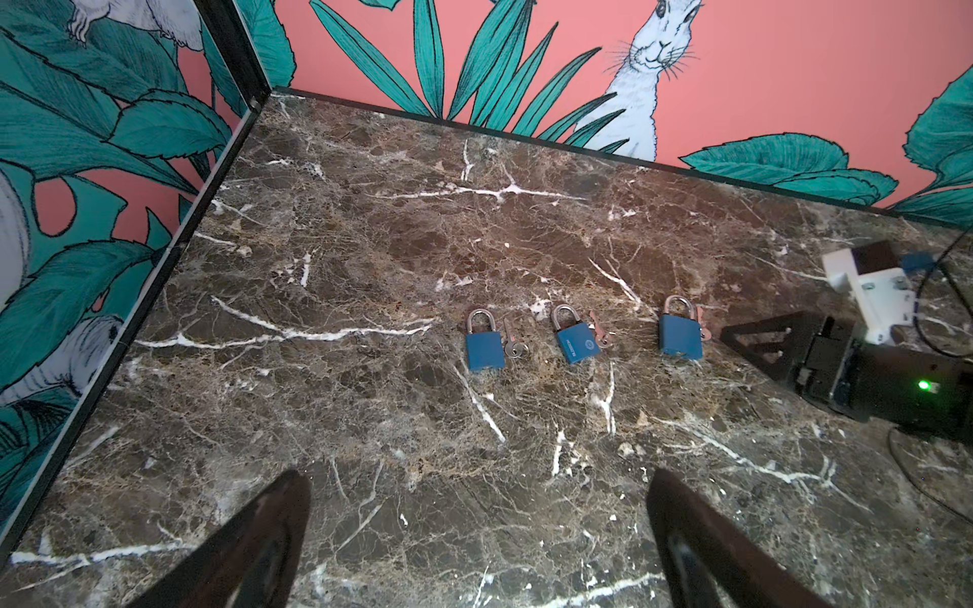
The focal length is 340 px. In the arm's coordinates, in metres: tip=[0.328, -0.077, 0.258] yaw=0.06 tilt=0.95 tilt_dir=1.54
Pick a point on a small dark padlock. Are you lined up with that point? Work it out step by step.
Small dark padlock: at (575, 338)
Going straight down, the gripper lands at: (437, 486)
Gap right in the picture ≈ 0.141 m
Gap up in the picture ≈ 0.132 m
Picture right, in the arm's axes = (cos(yaw), sin(yaw)) = (cos(0.06), sin(0.06)) = (0.998, 0.060)
Picture up, in the arm's axes = (-sin(yaw), cos(yaw)) = (-0.060, 0.998)
Move = gap right × picture right + gap up × picture up = 0.141 × (0.998, 0.060) + 0.132 × (-0.060, 0.998) = (0.133, 0.140) m
Target = tip + move = (0.328, -0.077) + (0.133, 0.140) = (0.461, 0.063) m
Length of the move = √(0.133² + 0.140²) = 0.193 m
Lined up (within 0.02 m)? 0.193 ≥ 0.02, so no
